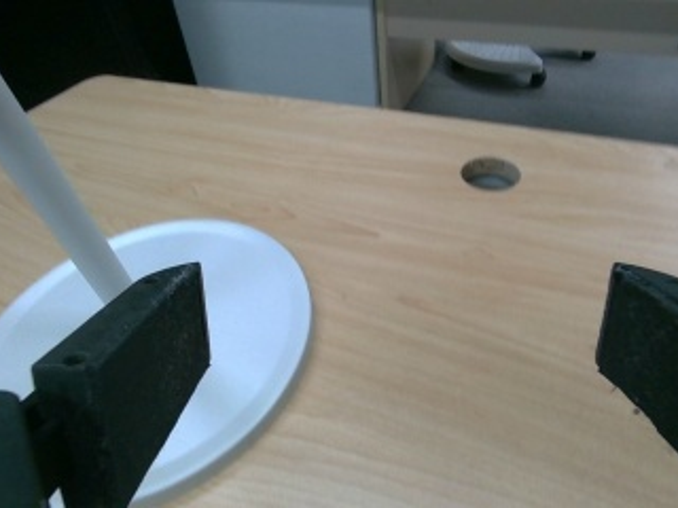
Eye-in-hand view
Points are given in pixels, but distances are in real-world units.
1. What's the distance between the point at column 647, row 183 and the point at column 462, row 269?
0.183 m.
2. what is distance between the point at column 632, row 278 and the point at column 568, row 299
0.221 m.
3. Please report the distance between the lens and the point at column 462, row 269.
0.312 m.
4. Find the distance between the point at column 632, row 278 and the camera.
0.083 m.
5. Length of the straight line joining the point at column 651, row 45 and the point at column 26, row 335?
1.412 m.
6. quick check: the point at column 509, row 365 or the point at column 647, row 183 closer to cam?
The point at column 509, row 365.
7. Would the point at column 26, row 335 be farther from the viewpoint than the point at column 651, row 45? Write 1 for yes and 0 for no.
0
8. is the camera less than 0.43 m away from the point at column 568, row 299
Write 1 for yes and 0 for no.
1
